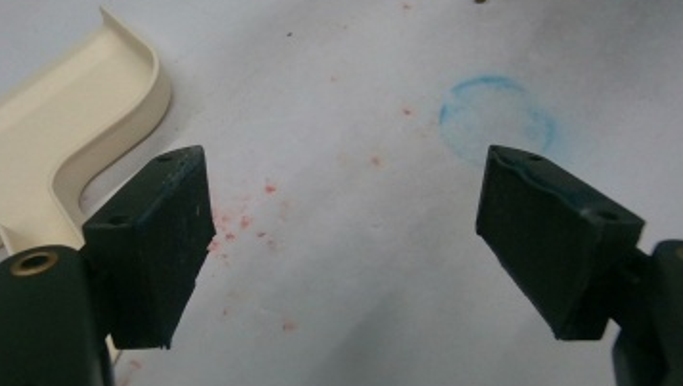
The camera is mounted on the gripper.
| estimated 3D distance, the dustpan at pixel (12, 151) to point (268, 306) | 16.7 centimetres |
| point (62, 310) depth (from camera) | 6.1 centimetres |
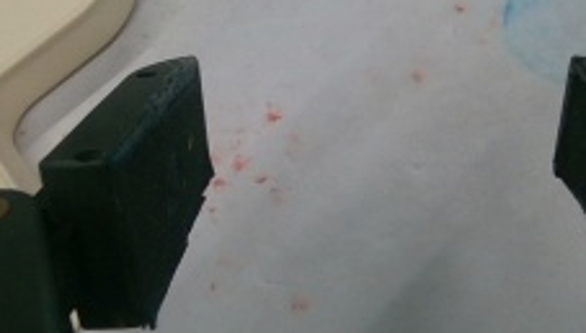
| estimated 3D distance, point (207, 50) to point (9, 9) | 9.3 centimetres |
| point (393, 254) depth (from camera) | 14.5 centimetres |
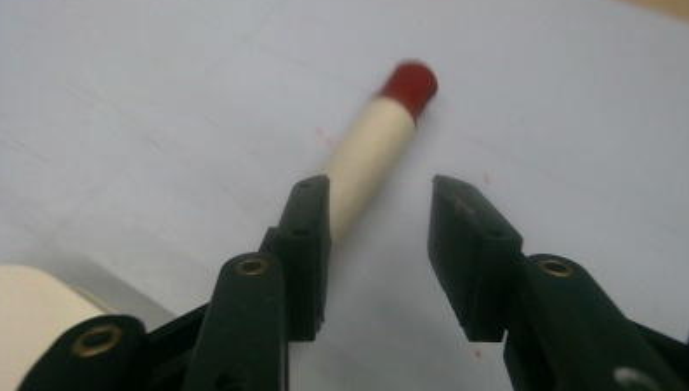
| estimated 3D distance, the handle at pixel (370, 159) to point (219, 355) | 10.2 centimetres |
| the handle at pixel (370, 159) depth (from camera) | 14.5 centimetres |
